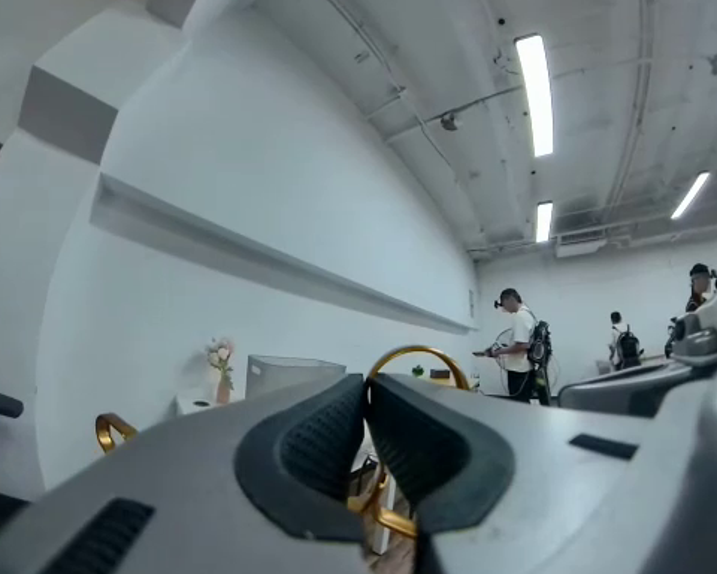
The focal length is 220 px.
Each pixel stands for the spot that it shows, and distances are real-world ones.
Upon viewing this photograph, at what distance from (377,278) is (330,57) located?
1.881 metres

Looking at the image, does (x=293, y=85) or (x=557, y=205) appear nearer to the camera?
(x=293, y=85)

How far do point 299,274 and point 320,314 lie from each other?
0.975 feet

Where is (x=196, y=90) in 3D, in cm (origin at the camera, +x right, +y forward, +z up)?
(-77.1, 67.2, 88.6)

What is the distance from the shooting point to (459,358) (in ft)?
12.324

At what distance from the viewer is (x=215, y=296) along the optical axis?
0.946 m

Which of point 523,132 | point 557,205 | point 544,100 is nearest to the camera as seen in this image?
point 544,100

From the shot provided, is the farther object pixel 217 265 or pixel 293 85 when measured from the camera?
pixel 293 85

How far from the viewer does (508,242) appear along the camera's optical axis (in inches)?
160.60

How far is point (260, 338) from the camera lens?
1.110 m

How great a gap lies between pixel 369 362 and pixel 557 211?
413.2 cm

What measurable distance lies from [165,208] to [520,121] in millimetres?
3196

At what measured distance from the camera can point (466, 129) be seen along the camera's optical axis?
2022mm

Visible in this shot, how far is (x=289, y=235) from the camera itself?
1101 mm

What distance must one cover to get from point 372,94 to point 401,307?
2077 mm

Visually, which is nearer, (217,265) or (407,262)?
(217,265)

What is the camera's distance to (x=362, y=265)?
5.138 feet

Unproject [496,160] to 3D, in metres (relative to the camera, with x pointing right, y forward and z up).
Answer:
(1.823, 2.369, 1.610)

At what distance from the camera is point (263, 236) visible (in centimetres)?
98.9

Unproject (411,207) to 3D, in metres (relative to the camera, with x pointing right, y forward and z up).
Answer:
(0.601, 2.385, 0.896)

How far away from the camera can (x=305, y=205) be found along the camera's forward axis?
1198 mm

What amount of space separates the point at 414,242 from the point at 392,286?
72.8 cm

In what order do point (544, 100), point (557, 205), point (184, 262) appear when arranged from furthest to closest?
1. point (557, 205)
2. point (544, 100)
3. point (184, 262)
